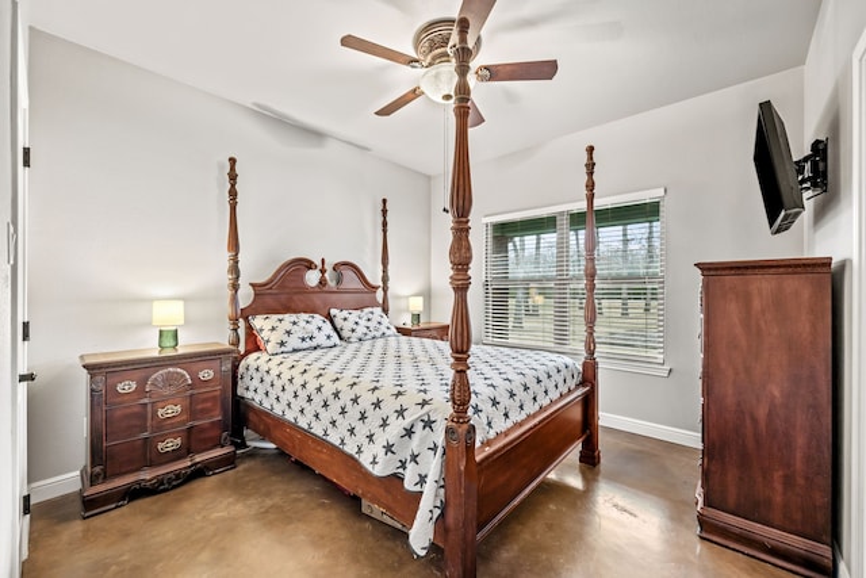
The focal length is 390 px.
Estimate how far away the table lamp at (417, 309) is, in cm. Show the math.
Opposite edges: (415, 295), (415, 327)
Physical size ≈ 37.3 cm
Size in the image = 327 - 295 = 32 px
Distance from the camera = focal length · physical size / size in the image = 390 · 37.3 / 32 = 454.6 cm
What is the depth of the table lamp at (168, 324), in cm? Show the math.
Opposite edges: (168, 299), (168, 349)
Physical size ≈ 34.7 cm
Size in the image = 349 - 299 = 50 px
Distance from the camera = focal length · physical size / size in the image = 390 · 34.7 / 50 = 270.7 cm
